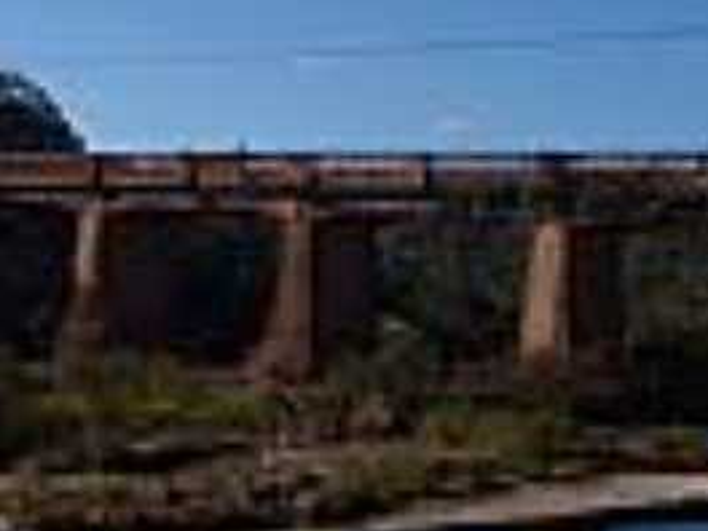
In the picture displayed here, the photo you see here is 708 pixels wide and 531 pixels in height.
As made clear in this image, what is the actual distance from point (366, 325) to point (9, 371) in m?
28.9

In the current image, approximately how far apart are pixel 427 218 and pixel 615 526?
34434mm

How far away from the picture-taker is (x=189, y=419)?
44.9 metres

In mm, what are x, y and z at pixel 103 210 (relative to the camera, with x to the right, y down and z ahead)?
(-6722, -1474, 73118)

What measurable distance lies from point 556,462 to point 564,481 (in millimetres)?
1415

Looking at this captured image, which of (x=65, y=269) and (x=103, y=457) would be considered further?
(x=65, y=269)

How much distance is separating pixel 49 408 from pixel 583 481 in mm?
8198

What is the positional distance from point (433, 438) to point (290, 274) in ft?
85.9

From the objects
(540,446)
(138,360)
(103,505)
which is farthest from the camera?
(138,360)

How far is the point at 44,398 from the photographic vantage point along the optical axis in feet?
142

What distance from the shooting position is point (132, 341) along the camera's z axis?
73.3 metres

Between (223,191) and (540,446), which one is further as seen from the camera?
(223,191)

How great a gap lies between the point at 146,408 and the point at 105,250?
90.4 feet

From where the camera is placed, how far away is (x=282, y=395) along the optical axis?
49121 mm

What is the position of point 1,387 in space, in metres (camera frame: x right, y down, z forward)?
(-5.21, 1.80, 40.30)

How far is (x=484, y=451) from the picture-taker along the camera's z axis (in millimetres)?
41625

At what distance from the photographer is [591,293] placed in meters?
65.4

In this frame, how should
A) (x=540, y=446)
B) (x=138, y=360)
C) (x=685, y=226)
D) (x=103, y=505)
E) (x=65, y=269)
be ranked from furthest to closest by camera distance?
(x=65, y=269) > (x=685, y=226) > (x=138, y=360) > (x=540, y=446) > (x=103, y=505)

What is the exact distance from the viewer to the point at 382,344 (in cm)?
6351

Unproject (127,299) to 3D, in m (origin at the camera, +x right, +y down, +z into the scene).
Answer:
(-6.17, 0.91, 74.28)

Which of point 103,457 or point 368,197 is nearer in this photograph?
point 103,457

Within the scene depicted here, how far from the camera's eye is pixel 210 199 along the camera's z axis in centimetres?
7164

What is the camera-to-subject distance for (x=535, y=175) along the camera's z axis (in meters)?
67.1
